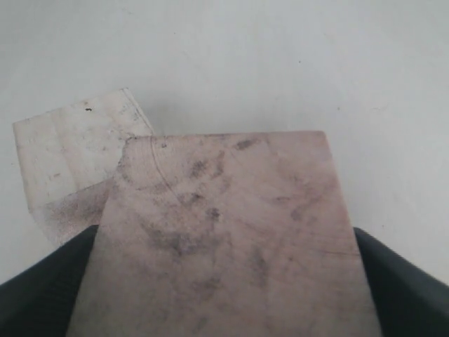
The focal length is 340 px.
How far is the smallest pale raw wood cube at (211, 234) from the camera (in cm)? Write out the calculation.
Actual span ≈ 7.3 cm
Opposite edges: (97, 234), (353, 234)
Span in the image = 353 − 97 = 256 px
Depth = focal length × actual span / span in the image = 340 × 7.3 / 256 = 9.7 cm
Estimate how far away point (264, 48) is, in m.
0.32
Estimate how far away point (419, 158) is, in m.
0.23
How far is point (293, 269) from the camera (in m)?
0.09
